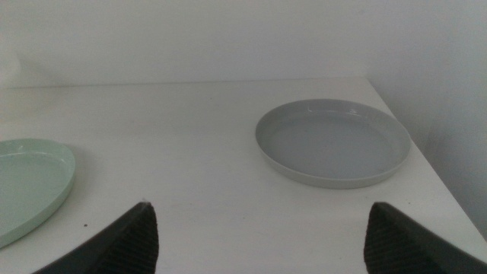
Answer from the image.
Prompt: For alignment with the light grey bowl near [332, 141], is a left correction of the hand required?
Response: nope

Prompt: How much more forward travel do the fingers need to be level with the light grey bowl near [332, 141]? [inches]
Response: about 12.2 in

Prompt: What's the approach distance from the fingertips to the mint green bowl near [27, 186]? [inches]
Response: about 9.2 in

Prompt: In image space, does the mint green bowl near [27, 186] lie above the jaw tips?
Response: yep

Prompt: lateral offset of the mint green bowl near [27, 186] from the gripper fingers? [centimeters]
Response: 24.4 cm left

